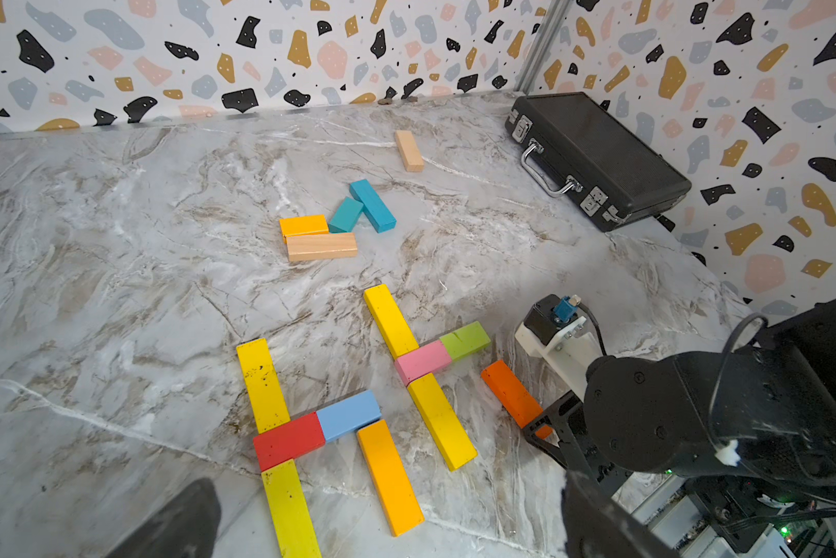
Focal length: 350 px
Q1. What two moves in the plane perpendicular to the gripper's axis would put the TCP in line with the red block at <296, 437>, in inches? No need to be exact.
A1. Left by 3 in; down by 7 in

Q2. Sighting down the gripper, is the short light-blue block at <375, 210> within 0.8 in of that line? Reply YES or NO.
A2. NO

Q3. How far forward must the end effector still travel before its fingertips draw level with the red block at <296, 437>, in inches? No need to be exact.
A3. 7 in

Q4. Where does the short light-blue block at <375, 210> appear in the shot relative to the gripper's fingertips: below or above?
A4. Above

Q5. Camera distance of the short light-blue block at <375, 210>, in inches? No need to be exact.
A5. 20 in

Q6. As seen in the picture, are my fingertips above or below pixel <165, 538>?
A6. Above

